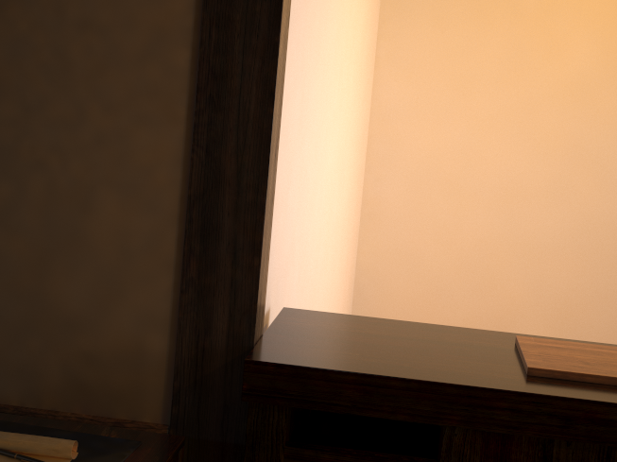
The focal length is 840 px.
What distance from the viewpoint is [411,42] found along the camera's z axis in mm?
5257

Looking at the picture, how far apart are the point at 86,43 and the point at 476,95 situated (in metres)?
3.70

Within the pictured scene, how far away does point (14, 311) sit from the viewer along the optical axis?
2.05 meters

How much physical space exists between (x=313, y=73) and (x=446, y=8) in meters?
2.83

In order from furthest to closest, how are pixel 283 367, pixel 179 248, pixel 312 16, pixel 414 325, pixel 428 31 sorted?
pixel 428 31, pixel 312 16, pixel 414 325, pixel 179 248, pixel 283 367

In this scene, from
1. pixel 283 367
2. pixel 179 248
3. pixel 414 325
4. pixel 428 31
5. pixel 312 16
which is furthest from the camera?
pixel 428 31

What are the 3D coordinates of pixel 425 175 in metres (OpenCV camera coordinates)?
(0.76, -0.36, 5.37)

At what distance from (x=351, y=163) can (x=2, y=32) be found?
2.64 metres

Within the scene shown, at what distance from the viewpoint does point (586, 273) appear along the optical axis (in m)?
5.31

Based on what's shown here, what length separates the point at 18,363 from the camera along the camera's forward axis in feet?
6.79

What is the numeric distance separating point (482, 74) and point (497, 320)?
1.60 metres

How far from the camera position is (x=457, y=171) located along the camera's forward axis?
5.33m

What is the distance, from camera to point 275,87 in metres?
1.87

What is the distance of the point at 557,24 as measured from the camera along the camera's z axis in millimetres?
5109

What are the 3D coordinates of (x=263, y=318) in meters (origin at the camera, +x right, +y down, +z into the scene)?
(-0.11, 0.21, 2.05)

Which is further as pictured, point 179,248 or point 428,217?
point 428,217

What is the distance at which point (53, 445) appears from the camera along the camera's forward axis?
176cm

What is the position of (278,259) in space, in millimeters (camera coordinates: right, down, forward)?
(-84, 79, 2382)

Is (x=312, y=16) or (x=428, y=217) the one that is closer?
(x=312, y=16)

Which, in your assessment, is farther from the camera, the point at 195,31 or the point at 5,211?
the point at 5,211

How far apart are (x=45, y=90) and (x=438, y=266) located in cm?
381

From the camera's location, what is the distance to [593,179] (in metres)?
5.22

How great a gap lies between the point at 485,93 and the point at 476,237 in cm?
93
